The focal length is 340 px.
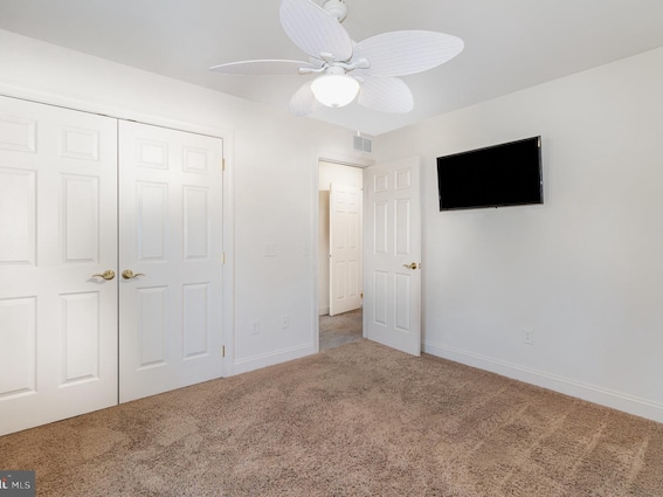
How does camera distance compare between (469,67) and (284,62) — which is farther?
(469,67)

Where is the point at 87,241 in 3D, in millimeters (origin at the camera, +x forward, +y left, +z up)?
(2328, 1706, 49)

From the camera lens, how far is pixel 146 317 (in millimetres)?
2582

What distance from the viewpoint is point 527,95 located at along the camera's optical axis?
9.36 ft

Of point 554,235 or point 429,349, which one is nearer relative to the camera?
point 554,235

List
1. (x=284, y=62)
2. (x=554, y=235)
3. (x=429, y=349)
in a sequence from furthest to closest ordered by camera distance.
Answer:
1. (x=429, y=349)
2. (x=554, y=235)
3. (x=284, y=62)

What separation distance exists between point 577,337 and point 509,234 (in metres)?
0.95

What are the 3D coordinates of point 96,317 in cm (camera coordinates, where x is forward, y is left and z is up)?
(237, 167, -49)

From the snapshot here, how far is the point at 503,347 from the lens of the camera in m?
3.05

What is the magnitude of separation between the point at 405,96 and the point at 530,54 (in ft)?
4.10

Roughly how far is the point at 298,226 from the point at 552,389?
262 centimetres

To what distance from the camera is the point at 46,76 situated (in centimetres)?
217

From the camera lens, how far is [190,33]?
2088 mm

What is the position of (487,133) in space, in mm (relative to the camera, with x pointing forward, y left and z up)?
(3123, -1437, 1060)

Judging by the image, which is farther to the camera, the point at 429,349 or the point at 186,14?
the point at 429,349

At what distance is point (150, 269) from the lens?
102 inches

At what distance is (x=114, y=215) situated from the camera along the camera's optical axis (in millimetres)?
2415

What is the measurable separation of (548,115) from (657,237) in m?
1.19

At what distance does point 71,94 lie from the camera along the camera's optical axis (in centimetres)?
226

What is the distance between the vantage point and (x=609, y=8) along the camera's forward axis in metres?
1.86

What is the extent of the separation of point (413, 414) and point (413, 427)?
17 centimetres

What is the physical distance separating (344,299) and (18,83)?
4.47 meters

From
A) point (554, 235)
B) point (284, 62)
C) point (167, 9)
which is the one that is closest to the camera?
point (284, 62)
